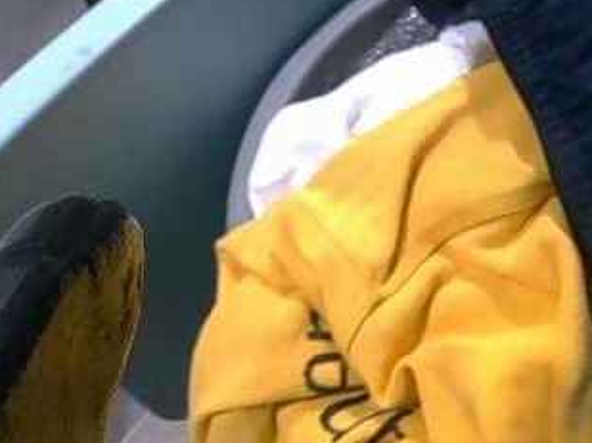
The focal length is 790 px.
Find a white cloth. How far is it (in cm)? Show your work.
Position in the image: (343, 116)
Edge pixels: (249, 176), (468, 27)
Span in the image = sqrt((468 - 249)^2 + (176 - 27)^2) = 265 px
True span: about 10.0 cm
Depth = focal length * true span / span in the image = 790 * 10.0 / 265 = 29.8 cm
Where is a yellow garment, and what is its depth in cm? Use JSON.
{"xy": [391, 376], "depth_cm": 22.4}
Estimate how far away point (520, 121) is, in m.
0.241
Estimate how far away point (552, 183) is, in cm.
22.7
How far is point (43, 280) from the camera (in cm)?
7.4
